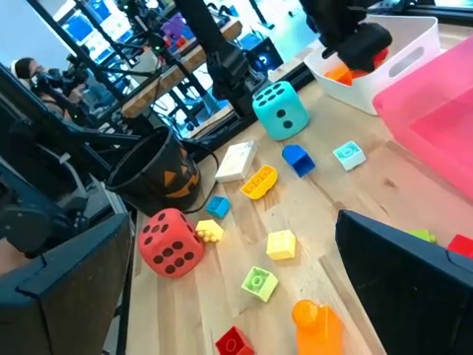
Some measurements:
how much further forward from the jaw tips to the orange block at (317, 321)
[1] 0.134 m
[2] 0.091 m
1
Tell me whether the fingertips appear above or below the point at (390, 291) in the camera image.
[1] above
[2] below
1
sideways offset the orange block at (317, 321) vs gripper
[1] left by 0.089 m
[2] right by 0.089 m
2
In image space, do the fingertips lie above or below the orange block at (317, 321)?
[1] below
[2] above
2
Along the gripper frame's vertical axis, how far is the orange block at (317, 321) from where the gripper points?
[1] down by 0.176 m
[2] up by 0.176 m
1
